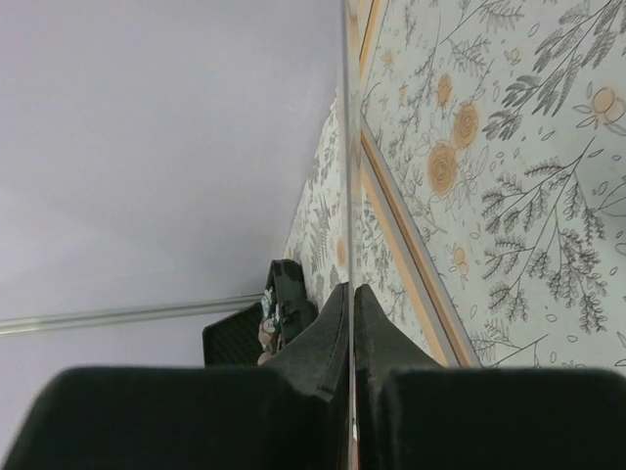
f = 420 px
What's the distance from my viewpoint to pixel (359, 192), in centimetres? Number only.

45.7

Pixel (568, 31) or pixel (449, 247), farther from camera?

pixel (449, 247)

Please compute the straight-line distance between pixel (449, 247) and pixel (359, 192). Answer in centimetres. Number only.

17.5

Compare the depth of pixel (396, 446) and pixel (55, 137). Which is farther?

pixel (55, 137)

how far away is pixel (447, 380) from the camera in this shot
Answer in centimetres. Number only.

3.1

